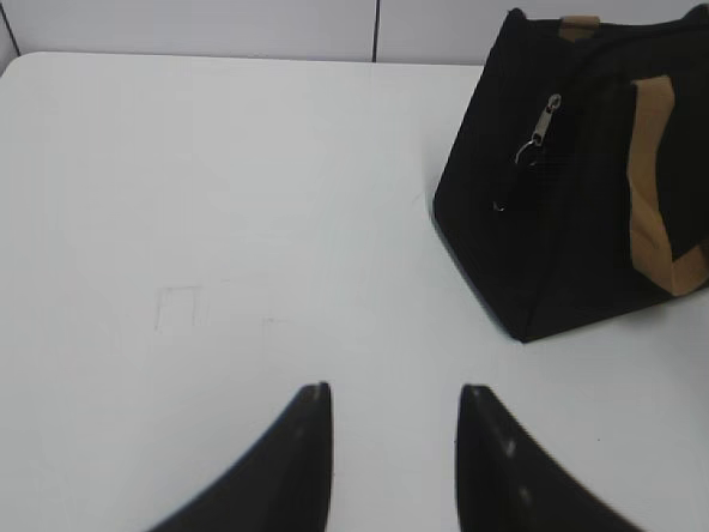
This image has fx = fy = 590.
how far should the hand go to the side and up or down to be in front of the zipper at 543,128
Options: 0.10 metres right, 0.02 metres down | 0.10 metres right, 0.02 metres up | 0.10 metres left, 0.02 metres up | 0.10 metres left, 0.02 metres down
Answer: 0.10 metres right, 0.02 metres up
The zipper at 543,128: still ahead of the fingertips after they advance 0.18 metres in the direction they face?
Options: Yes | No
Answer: Yes
